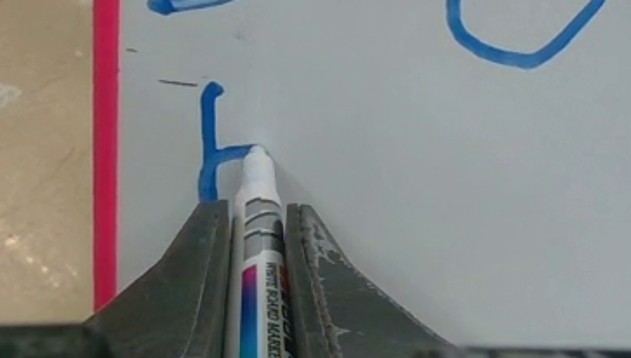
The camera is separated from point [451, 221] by 0.191m.
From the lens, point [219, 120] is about 0.178m away.
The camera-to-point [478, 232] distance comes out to 0.192m.
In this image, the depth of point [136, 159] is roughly 0.182m.
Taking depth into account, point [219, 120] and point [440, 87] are 0.052m apart.
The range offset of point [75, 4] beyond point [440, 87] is 0.194m.
